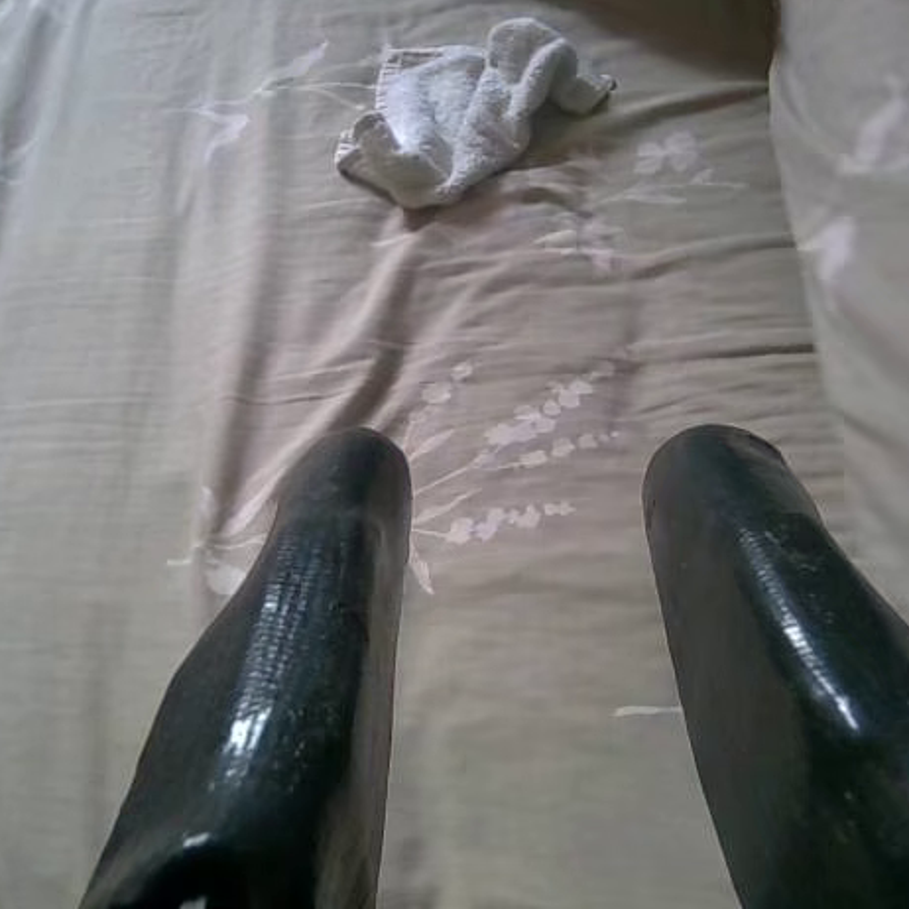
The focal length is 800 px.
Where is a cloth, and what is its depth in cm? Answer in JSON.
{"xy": [469, 105], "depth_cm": 56.4}
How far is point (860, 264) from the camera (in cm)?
36.3
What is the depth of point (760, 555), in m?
0.071
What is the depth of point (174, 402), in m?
0.483
